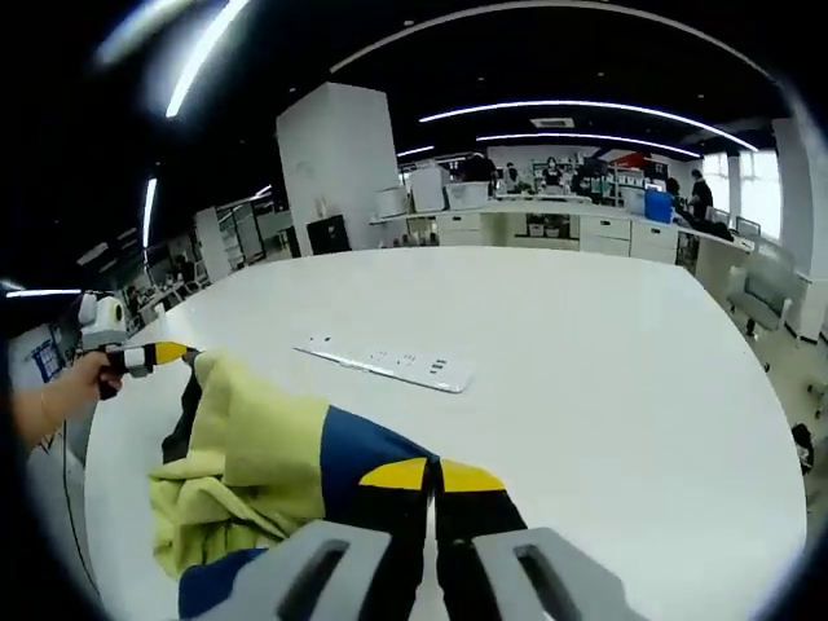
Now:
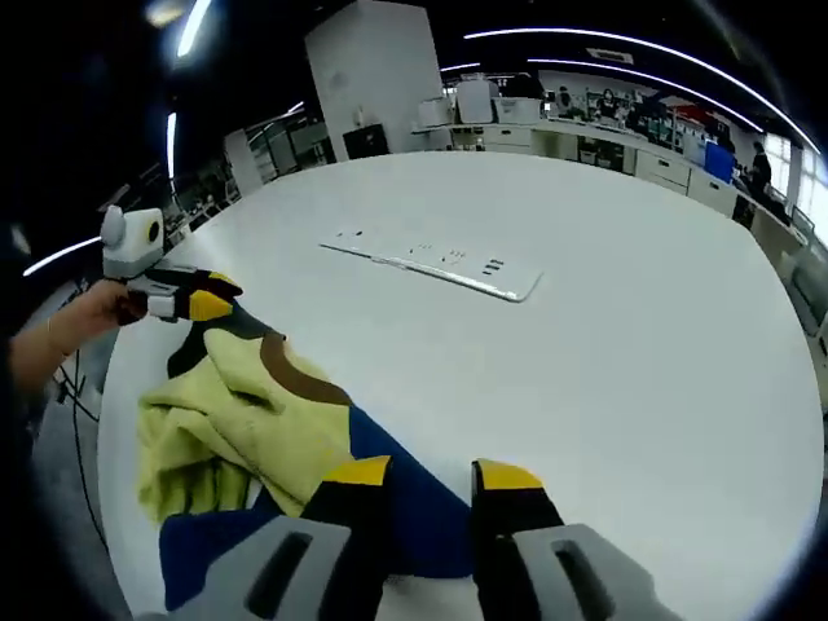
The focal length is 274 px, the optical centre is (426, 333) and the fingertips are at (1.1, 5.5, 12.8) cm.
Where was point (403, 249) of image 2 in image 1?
[365, 354]
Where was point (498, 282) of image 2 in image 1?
[442, 378]
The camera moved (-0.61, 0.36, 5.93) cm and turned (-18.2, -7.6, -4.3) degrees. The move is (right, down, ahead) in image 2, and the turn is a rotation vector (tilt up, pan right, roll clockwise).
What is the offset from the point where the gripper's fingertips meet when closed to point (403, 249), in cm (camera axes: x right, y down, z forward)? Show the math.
Match in image 1: (365, 354)
Lens distortion: too large to triangulate
Depth ≈ 29.9 cm
Right of the camera ≈ -2.6 cm
Down from the camera ≈ -9.6 cm
Offset = (right, down, depth) − fingertips = (-2.6, -9.6, 29.9) − (1.1, 5.5, 12.8) = (-3.7, -15.1, 17.1) cm
Is that point where the fingertips would close? no
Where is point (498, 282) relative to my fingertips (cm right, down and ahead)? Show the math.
Match in image 1: (442, 378)
Lens distortion: too large to triangulate
Depth ≈ 22.9 cm
Right of the camera ≈ 6.3 cm
Down from the camera ≈ -4.4 cm
Offset = (right, down, depth) − fingertips = (6.3, -4.4, 22.9) − (1.1, 5.5, 12.8) = (5.2, -9.9, 10.1) cm
Is that point where the fingertips would close? no
